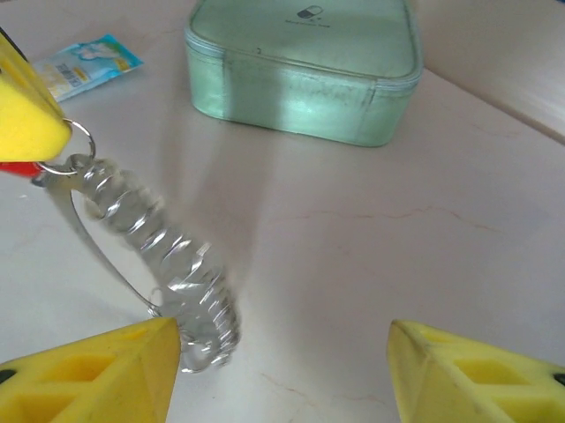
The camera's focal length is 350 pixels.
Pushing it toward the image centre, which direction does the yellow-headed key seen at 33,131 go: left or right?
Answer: Right
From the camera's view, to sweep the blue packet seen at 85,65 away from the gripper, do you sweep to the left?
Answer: Yes
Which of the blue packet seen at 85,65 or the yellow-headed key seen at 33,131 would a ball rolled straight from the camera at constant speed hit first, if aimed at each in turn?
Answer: The yellow-headed key
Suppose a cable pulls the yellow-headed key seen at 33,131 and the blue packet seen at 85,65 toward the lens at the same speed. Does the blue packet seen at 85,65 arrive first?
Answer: No
